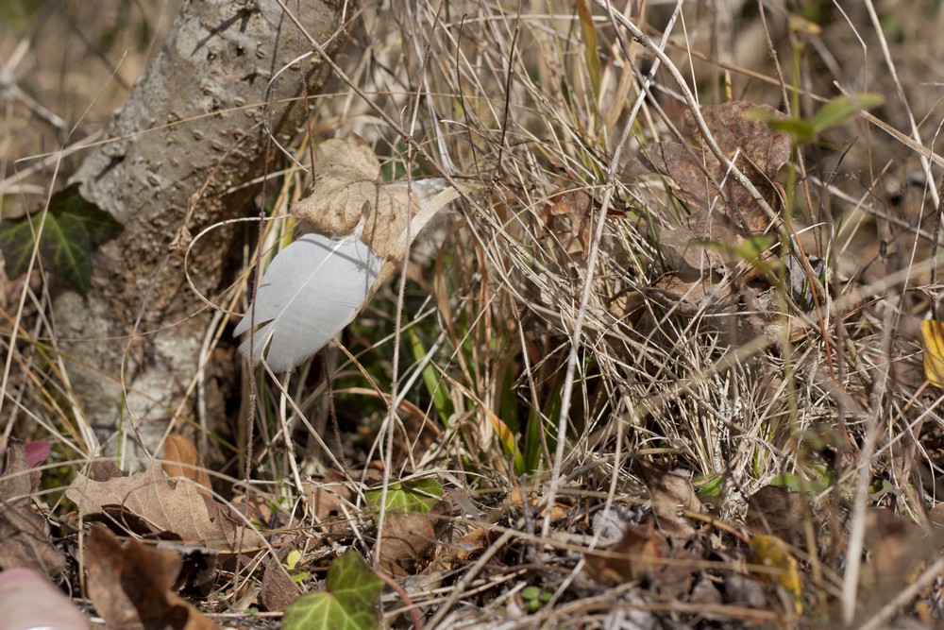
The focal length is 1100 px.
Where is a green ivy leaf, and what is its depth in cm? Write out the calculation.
Location: (407, 496)
Opposite edges: (367, 501), (442, 492)
Span in pixels = √((442 - 367)² + (501 - 492)²) = 76 px
Real span ≈ 3.0 cm
Distance = focal length · real span / span in pixels = 1100 · 3.0 / 76 = 43.4 cm
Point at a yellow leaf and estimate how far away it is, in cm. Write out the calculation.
Location: (779, 565)
Opposite edges: (758, 534), (802, 610)
Span in pixels = √((802 - 758)² + (610 - 534)²) = 88 px
Real span ≈ 2.9 cm
Distance = focal length · real span / span in pixels = 1100 · 2.9 / 88 = 36.2 cm
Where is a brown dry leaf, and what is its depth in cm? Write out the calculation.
Location: (161, 508)
Opposite edges: (71, 484), (263, 540)
Span in pixels = √((263 - 71)² + (540 - 484)²) = 200 px
Real span ≈ 7.6 cm
Distance = focal length · real span / span in pixels = 1100 · 7.6 / 200 = 41.8 cm
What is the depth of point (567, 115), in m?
0.519
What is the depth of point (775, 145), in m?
0.441
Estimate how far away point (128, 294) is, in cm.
53.1
